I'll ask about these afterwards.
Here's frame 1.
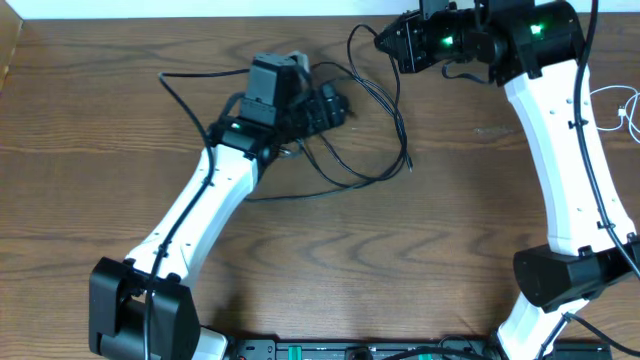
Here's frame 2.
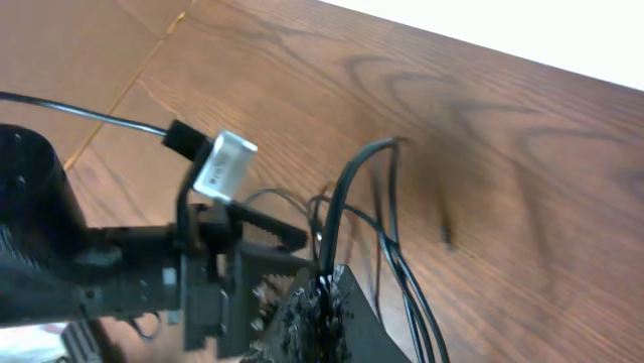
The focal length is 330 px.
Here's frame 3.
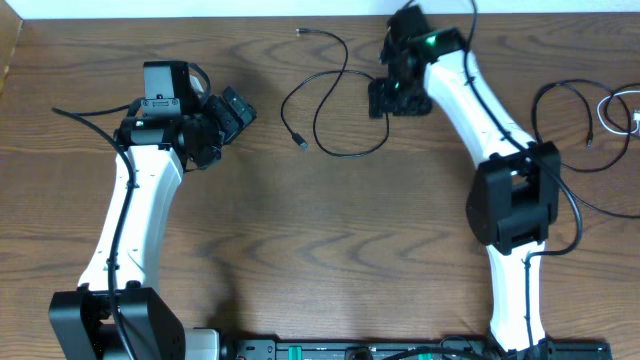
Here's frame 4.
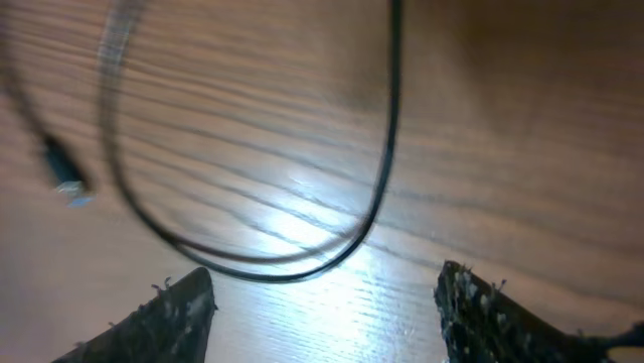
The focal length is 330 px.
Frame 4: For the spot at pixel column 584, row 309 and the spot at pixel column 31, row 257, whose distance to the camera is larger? spot at pixel column 31, row 257
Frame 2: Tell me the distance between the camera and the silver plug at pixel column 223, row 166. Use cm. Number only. 19.9
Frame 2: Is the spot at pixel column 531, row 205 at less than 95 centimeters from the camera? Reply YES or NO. YES
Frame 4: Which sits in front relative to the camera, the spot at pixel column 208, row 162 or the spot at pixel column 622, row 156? spot at pixel column 622, row 156
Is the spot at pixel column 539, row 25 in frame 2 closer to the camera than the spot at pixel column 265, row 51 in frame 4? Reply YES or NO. NO
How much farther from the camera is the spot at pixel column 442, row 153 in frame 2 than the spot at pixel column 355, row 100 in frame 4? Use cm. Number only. 28.8
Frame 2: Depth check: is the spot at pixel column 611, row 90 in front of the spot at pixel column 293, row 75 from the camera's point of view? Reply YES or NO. YES
